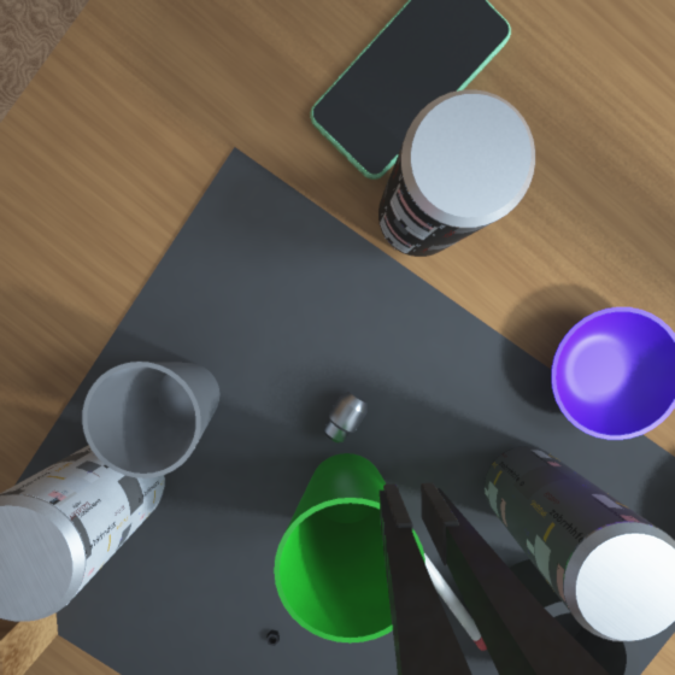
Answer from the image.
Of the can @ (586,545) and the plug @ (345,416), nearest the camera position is the can.
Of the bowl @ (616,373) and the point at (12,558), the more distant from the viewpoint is the bowl @ (616,373).
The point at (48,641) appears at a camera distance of 326 mm.
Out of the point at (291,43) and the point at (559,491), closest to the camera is the point at (559,491).
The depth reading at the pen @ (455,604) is 324 mm.
